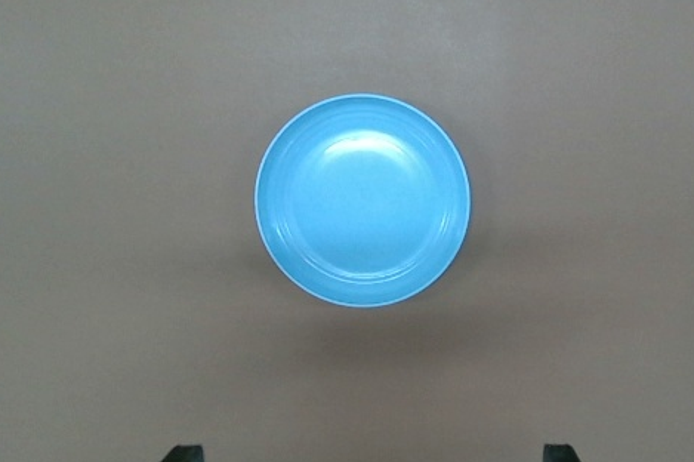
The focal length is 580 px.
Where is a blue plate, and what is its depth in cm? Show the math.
Position in the image: (364, 199)
Endpoints: (287, 124), (438, 276)
Size in pixels = √((438 − 287)² + (276 − 124)²) = 214 px
Real size ≈ 19.7 cm
Distance from the camera = focal length × real size ÷ size in pixels = 580 × 19.7 ÷ 214 = 53.4 cm
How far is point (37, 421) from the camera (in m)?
0.58
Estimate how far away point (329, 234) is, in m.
0.55
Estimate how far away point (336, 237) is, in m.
0.55
